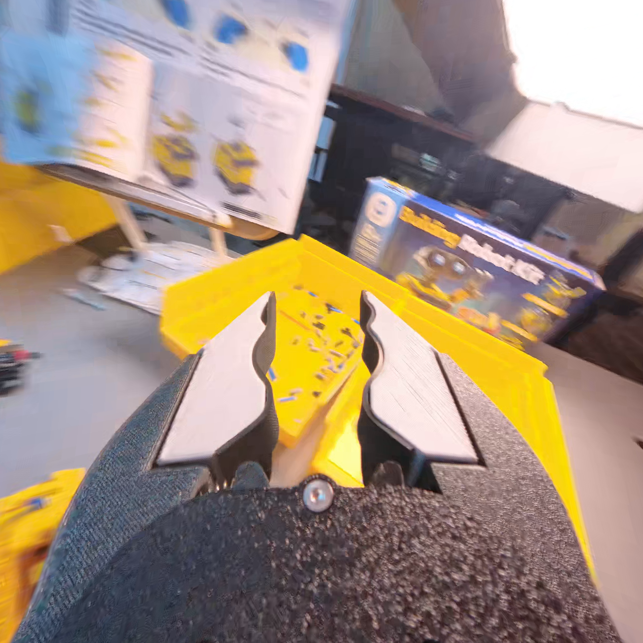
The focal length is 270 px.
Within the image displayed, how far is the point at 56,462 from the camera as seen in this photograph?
24.4 cm

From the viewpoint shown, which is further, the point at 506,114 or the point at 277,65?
the point at 506,114

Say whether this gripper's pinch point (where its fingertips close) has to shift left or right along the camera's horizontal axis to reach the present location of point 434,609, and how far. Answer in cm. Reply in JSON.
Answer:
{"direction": "right", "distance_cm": 1.6}

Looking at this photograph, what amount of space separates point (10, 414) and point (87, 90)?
0.331 metres

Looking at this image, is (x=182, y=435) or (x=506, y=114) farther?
(x=506, y=114)

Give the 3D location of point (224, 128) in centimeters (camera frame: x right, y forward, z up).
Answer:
(-10.8, 30.0, 21.5)

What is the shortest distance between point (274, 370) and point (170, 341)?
13.3 cm

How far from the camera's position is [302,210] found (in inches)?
110.74

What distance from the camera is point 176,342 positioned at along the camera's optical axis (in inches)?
12.28

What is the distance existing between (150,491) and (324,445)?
216mm

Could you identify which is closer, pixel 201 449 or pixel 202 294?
pixel 201 449

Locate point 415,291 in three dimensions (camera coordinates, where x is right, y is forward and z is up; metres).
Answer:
(0.154, 0.443, 0.049)

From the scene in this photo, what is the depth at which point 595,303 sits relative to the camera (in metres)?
1.406

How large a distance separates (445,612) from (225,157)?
0.376m

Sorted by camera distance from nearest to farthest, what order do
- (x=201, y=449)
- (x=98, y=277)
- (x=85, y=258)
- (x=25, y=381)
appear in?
(x=201, y=449) → (x=25, y=381) → (x=98, y=277) → (x=85, y=258)

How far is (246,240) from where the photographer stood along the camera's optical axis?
201.2cm

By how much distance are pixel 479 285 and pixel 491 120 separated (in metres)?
0.222

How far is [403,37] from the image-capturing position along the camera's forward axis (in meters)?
2.621

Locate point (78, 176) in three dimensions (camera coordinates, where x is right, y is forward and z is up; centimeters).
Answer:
(-28.0, 31.1, 16.7)

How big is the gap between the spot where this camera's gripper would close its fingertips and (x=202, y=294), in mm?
245

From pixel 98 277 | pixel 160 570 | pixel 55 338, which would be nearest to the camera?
pixel 160 570

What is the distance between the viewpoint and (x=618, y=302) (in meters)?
1.373

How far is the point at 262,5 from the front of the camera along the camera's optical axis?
28.2 centimetres

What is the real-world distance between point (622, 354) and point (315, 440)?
10.628 feet

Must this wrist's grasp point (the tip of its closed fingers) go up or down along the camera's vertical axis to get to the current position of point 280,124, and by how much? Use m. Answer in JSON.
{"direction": "up", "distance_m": 0.202}

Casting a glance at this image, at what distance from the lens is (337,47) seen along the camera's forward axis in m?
0.288

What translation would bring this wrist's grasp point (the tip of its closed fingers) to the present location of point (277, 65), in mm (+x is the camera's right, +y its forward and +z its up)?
(-48, 138, 262)
